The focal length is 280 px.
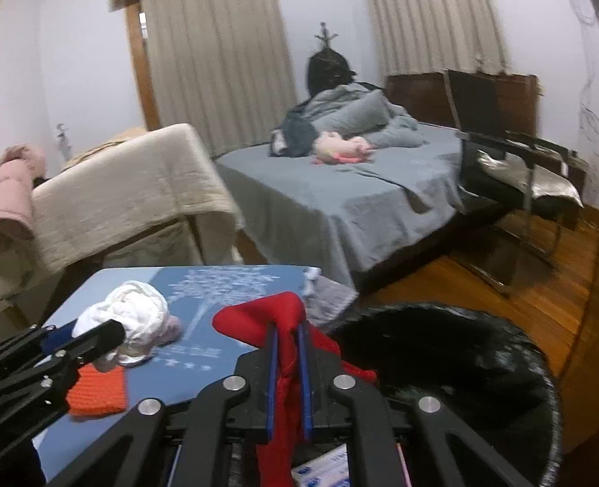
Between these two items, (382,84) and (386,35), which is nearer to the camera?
(386,35)

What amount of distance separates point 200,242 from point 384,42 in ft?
10.024

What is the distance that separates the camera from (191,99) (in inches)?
89.75

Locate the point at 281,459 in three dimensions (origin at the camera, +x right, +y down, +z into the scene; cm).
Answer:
(-0.7, 9.3, 9.3)

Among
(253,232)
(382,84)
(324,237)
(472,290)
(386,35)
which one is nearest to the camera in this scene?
(324,237)

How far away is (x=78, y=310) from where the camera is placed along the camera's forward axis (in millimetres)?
462

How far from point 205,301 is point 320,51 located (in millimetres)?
3206

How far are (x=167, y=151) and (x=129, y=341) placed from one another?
697mm

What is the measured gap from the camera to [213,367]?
313 mm

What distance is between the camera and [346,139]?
160.2 centimetres

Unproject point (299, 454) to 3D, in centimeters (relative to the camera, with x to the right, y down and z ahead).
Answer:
(0.3, 25.4, 26.4)

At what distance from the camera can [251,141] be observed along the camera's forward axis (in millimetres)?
2718

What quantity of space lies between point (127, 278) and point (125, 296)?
0.466 m

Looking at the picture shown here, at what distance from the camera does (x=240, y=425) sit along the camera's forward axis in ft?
0.202

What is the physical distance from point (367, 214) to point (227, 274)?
596 millimetres

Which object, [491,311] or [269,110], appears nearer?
[491,311]

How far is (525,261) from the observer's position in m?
1.083

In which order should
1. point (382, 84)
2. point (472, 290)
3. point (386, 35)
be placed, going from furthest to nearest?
point (382, 84)
point (386, 35)
point (472, 290)

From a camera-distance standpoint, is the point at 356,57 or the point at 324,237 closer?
the point at 324,237

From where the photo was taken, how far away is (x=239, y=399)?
7.0cm

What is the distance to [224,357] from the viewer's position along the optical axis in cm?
32.7

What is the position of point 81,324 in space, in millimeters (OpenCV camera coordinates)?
(-144, 52, 135)

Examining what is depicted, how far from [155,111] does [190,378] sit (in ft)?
8.938
